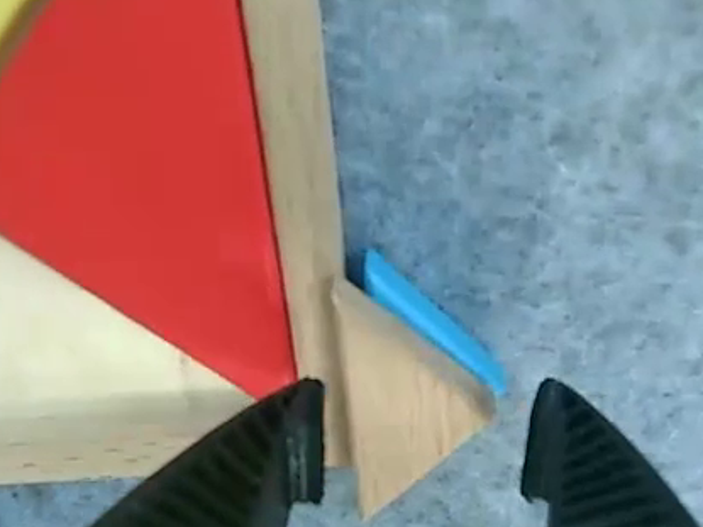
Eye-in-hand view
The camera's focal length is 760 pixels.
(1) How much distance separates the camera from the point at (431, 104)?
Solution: 12 centimeters.
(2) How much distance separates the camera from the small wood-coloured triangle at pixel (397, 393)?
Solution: 13 centimeters.
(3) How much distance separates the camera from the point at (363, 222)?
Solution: 13 centimeters.
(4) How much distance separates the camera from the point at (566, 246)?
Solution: 13 centimeters.
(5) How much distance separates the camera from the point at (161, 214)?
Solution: 12 centimeters.
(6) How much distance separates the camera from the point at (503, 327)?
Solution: 14 centimeters.
